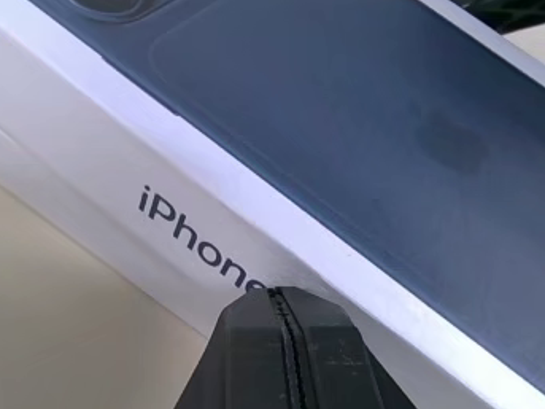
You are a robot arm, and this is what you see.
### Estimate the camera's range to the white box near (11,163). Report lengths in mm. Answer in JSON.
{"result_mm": 121}

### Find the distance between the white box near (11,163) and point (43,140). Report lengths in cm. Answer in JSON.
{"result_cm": 1.5}

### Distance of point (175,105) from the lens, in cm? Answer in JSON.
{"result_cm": 10.0}

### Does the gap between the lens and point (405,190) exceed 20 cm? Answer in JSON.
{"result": false}

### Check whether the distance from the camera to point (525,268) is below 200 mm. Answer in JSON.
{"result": true}

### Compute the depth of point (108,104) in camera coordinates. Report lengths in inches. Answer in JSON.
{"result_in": 3.8}

